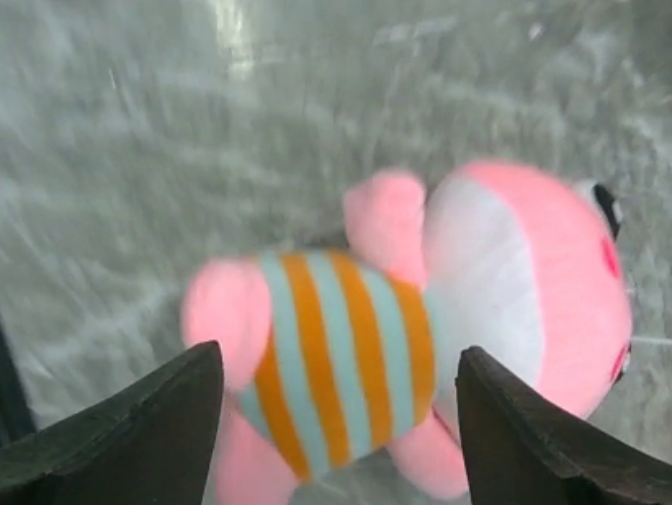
What depth would a depth sensor at the camera report for point (329,358) in inches? Format: JSON
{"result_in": 8.7}
Please identify which of point (353,355) and the desk located at (234,87) is nearest the camera. Format: JSON
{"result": "point (353,355)"}
Guess how far the pink toy located at (412,322) is from the lens. [inches] Format: JSON
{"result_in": 9.1}
